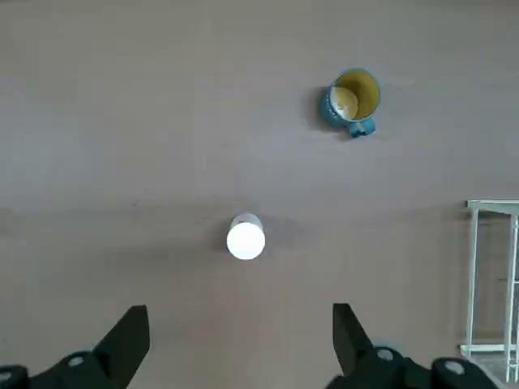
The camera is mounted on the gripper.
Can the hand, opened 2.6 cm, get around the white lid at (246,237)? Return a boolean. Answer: false
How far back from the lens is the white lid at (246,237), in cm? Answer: 48.0
